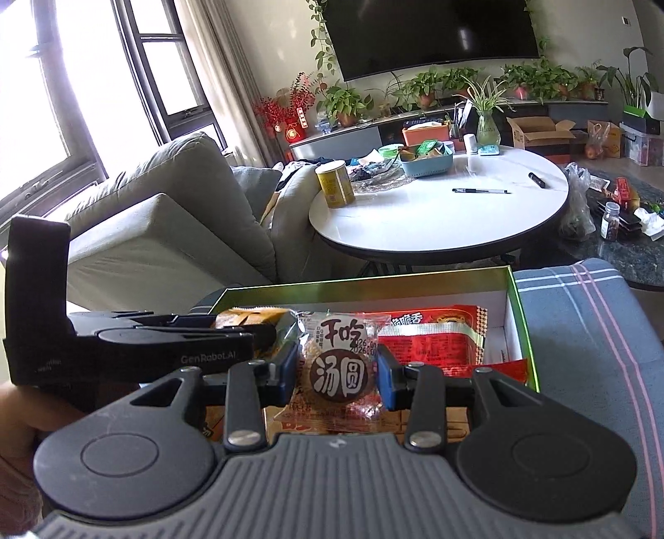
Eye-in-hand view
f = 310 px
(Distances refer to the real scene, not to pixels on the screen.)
How far does the spot at pixel (x=590, y=267) sit from the spot at pixel (x=331, y=71)? 231.1 centimeters
How far does the spot at pixel (x=448, y=466) sit from the spot at pixel (x=416, y=79)? 235.9 centimeters
How far does the spot at pixel (x=335, y=353) sit from the spot at pixel (x=343, y=263)? 96.9 centimeters
Tell me the distance from the viewpoint to the spot at pixel (x=590, y=267). 25.7 centimeters
What's the camera depth reading for the spot at pixel (x=416, y=79)? 183.1 centimeters
